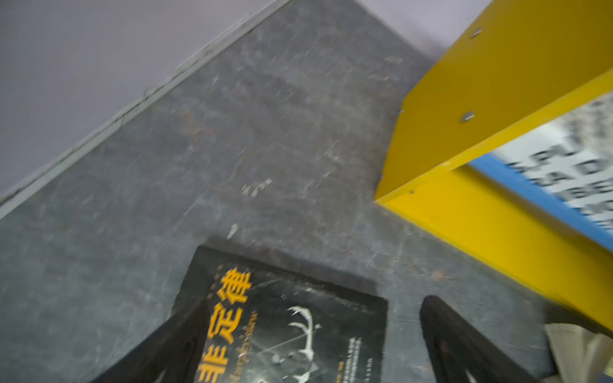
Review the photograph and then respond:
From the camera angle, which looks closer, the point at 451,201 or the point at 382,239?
the point at 382,239

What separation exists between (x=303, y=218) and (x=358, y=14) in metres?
0.405

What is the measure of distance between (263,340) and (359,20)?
51.2 cm

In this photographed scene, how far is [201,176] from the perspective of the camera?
249 mm

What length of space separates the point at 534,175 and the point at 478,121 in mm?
59

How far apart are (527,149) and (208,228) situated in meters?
0.287

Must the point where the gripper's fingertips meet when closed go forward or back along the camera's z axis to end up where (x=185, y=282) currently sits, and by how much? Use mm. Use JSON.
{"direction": "forward", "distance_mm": 103}

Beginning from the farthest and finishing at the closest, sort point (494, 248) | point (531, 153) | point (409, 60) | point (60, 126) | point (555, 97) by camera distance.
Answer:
1. point (409, 60)
2. point (494, 248)
3. point (60, 126)
4. point (531, 153)
5. point (555, 97)

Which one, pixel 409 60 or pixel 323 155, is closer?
pixel 323 155

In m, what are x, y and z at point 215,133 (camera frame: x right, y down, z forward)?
(-0.118, -0.064, 0.270)

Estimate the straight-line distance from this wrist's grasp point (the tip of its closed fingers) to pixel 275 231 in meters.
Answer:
0.164

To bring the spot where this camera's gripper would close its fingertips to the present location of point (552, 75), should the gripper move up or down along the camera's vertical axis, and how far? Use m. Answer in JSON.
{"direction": "up", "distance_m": 0.115}

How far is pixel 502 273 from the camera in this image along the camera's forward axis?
320 mm

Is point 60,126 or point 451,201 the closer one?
point 60,126

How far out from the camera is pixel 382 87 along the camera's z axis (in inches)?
14.85

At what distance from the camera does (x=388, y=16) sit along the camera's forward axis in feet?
1.477

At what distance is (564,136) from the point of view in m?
0.139

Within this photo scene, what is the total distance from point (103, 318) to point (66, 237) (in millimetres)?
78

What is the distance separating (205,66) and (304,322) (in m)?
0.326

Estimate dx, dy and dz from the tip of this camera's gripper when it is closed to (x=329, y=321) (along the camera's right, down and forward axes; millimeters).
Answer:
(20, 77, 127)

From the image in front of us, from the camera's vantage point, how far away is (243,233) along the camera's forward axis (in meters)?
0.243

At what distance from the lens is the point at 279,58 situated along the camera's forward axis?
13.23 inches

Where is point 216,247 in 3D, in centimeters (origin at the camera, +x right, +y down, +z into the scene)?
(-10.1, 6.0, 23.1)

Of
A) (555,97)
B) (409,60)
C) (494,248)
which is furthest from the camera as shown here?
(409,60)

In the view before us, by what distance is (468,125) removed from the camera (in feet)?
0.596

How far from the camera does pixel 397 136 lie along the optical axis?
0.333m

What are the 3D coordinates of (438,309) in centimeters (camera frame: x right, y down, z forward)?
(4.9, 4.3, 8.3)
